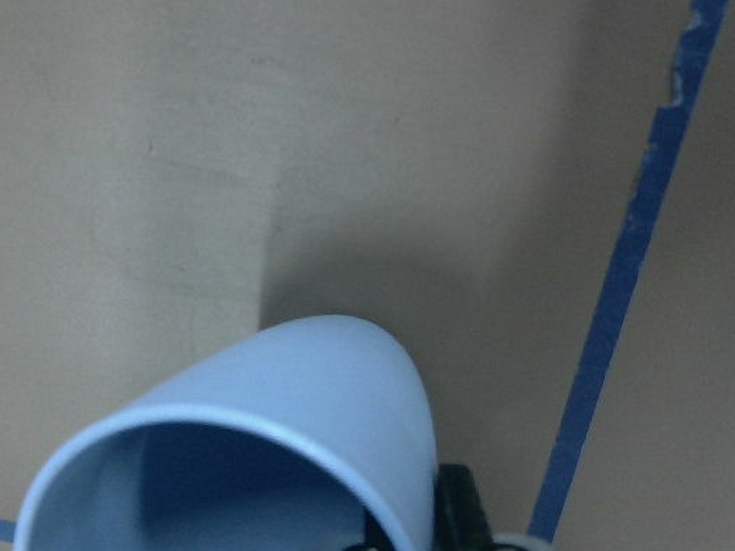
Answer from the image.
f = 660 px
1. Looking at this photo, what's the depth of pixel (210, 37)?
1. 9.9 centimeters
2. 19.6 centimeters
2. 19.6 centimeters
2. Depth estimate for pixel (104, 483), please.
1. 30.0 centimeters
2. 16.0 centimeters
2. 16.0 centimeters
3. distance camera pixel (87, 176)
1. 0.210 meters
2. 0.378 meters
1. 0.210 meters
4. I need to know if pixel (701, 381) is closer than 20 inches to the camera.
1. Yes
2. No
1. Yes
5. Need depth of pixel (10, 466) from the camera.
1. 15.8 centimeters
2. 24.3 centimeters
2. 24.3 centimeters
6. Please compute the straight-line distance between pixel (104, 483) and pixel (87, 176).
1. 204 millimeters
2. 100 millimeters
2. 100 millimeters
